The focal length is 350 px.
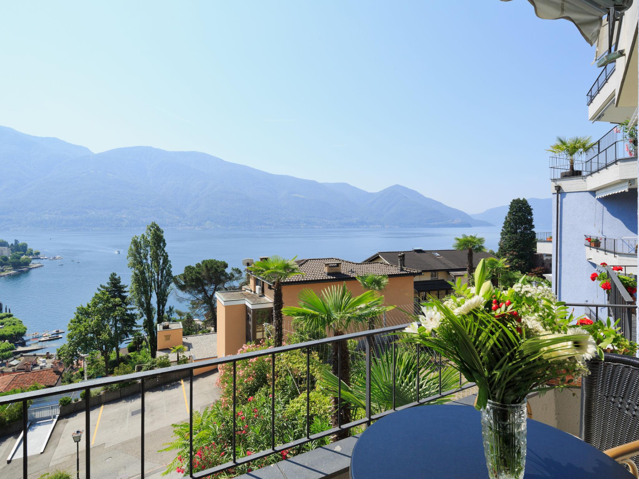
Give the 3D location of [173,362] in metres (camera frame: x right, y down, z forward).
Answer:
(-8.38, 7.02, 19.91)

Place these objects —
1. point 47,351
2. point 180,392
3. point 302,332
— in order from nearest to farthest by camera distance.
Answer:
point 302,332 < point 180,392 < point 47,351

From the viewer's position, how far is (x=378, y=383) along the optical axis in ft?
7.97

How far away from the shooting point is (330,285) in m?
16.3

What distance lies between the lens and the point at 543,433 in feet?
3.73

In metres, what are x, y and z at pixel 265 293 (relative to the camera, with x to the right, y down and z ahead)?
(-2.59, 2.59, 16.78)

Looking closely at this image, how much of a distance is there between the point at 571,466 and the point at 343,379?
4.13 metres

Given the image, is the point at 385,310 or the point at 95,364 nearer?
the point at 385,310

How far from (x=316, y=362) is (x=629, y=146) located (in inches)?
338

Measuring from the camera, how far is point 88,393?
135 centimetres

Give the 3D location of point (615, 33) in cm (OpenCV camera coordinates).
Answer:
(220, -153, 259)

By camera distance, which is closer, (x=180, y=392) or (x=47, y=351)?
(x=180, y=392)

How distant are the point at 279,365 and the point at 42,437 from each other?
17.2m

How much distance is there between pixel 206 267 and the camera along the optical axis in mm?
30031

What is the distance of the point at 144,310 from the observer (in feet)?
84.9

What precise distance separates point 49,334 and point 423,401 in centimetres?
5993

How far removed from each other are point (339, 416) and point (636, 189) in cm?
1074

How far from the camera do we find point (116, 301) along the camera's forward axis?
28.5 metres

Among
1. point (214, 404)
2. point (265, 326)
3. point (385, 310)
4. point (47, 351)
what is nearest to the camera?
point (214, 404)

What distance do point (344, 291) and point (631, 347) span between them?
2.88m

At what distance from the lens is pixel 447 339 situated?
0.87 meters

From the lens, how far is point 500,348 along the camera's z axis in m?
0.82

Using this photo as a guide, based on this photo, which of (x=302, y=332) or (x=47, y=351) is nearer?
(x=302, y=332)
